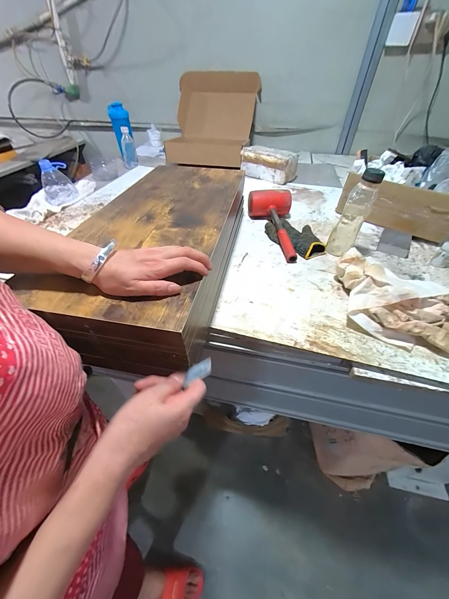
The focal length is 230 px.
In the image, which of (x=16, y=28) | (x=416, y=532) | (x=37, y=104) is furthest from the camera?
(x=37, y=104)

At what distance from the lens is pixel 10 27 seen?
4.380 feet

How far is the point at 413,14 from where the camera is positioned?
2.717 feet

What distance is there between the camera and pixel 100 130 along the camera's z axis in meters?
1.62

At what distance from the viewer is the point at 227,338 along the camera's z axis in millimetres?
437

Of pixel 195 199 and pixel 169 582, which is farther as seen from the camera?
pixel 169 582

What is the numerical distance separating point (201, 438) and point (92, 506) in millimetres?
1033

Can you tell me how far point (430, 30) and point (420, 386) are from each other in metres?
1.35

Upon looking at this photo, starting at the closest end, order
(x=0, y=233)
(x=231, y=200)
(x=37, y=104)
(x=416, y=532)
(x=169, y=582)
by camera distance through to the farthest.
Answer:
(x=0, y=233), (x=231, y=200), (x=169, y=582), (x=416, y=532), (x=37, y=104)

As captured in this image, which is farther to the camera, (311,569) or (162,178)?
(311,569)

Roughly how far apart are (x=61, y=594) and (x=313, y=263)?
61.1 centimetres

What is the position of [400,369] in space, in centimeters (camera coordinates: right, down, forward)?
(28.4, 11.3, 37.6)

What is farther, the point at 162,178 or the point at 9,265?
the point at 162,178

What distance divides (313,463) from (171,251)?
46.60 inches

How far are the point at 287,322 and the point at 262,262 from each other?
0.20 meters

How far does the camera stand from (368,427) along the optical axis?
1.866ft

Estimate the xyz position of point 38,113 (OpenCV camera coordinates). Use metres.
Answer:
(-1.264, -1.264, 1.582)

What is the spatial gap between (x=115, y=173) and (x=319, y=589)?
1.74 m

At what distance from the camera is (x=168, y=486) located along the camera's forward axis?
96.0 cm

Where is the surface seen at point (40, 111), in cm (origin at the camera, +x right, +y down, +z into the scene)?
(-125.2, -127.8, 158.3)

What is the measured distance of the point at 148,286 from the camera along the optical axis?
284 millimetres

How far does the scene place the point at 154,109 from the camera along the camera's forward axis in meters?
1.44

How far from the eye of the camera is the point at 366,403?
49.6 centimetres
